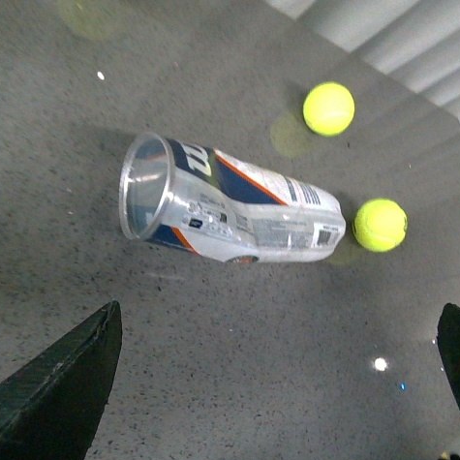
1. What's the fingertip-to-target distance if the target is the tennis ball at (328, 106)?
My estimate: 446 millimetres.
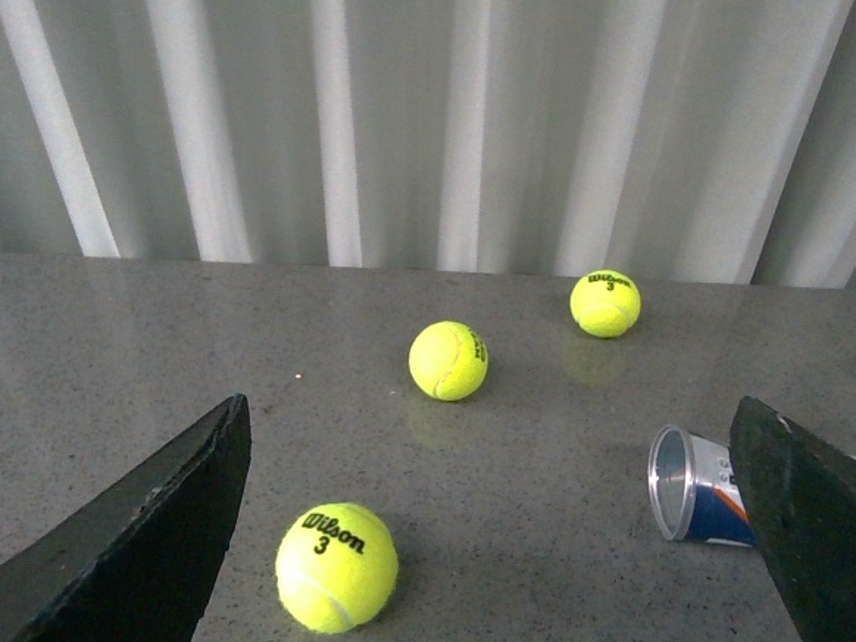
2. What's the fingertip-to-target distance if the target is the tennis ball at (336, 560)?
My estimate: 246 millimetres.
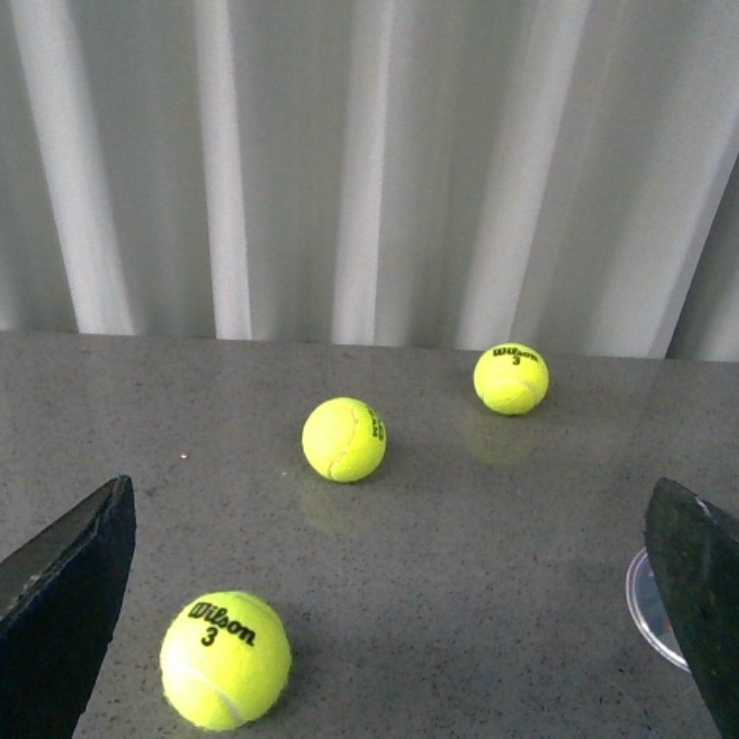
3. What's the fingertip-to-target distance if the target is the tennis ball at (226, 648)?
My estimate: 245 millimetres.
